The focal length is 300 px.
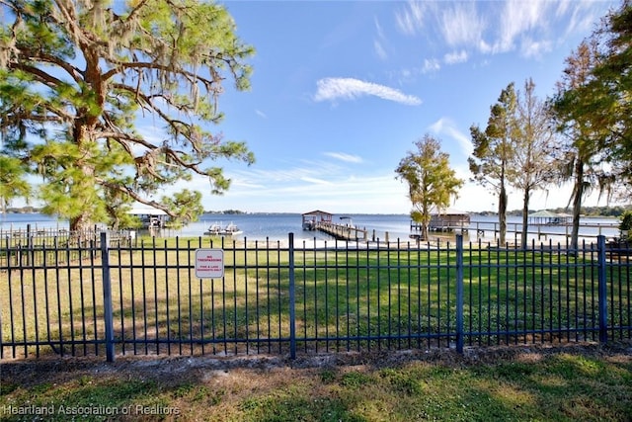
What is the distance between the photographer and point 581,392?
338 centimetres

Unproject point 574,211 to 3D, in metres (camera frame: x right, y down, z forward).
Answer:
(12.12, 0.05, 14.22)

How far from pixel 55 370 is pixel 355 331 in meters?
4.26

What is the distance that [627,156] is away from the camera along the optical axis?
28.7ft

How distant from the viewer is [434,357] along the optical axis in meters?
4.27

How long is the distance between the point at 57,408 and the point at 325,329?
3.59 meters

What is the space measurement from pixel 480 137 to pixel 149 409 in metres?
20.1

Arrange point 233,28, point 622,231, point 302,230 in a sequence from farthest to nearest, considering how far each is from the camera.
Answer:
point 302,230
point 622,231
point 233,28

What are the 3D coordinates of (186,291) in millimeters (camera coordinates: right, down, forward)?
(-3469, 2137, 8094)

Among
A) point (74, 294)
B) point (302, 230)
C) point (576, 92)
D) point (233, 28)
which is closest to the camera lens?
point (74, 294)

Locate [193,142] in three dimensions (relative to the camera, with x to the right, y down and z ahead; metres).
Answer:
(-5.40, -2.99, 13.30)

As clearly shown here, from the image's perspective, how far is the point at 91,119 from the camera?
11117 mm

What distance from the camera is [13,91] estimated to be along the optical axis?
7.94m

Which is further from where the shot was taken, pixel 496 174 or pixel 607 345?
pixel 496 174

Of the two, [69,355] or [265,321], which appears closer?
[69,355]

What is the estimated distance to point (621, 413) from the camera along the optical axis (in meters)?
3.02

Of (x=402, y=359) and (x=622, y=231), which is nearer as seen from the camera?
(x=402, y=359)

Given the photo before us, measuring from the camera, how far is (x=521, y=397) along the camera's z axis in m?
3.31

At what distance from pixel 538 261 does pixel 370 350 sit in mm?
11472

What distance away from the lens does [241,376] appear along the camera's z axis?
3.82 metres

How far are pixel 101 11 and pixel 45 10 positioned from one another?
2855 millimetres

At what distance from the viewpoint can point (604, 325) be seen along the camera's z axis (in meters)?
4.64

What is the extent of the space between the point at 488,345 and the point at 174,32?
41.1ft
